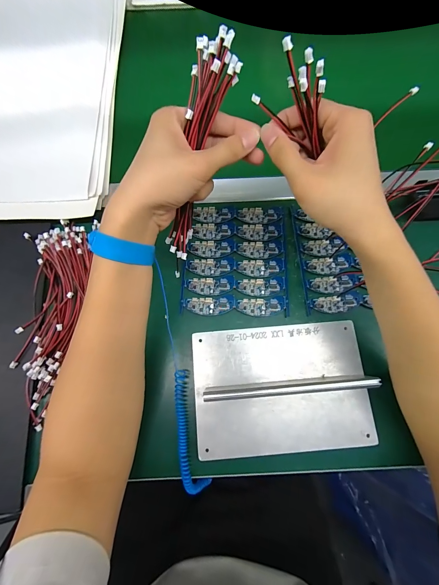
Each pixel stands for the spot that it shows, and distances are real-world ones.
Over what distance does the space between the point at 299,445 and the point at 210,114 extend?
0.342 m

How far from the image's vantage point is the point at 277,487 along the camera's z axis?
0.447 metres

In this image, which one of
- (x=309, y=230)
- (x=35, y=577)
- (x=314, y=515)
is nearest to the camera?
(x=35, y=577)

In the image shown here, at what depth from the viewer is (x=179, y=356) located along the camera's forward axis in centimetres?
33.7

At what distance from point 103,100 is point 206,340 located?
41.5cm

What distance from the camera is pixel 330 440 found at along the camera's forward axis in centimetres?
29.0

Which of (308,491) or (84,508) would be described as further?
(308,491)

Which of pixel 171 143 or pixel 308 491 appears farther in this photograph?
pixel 308 491

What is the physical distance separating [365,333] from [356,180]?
194 mm

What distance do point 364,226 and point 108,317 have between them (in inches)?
8.75

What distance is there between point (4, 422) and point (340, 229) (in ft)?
1.436

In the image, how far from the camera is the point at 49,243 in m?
0.340

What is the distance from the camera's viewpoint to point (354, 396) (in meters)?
0.304

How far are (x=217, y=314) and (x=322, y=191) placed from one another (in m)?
0.187

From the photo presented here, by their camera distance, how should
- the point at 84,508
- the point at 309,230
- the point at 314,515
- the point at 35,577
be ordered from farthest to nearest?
the point at 314,515 → the point at 309,230 → the point at 84,508 → the point at 35,577

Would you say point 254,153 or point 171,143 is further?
point 254,153

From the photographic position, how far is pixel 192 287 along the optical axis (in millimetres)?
345

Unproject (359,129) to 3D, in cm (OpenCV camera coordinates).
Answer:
(10.3, -12.0, 19.4)

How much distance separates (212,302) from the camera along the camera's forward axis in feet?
1.112

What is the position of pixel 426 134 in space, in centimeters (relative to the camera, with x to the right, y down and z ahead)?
(83.3, -63.8, 105.9)

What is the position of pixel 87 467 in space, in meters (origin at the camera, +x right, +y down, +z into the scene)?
(-0.116, 0.154, 0.230)

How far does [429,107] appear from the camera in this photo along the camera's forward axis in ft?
3.309

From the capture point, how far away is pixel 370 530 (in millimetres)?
577
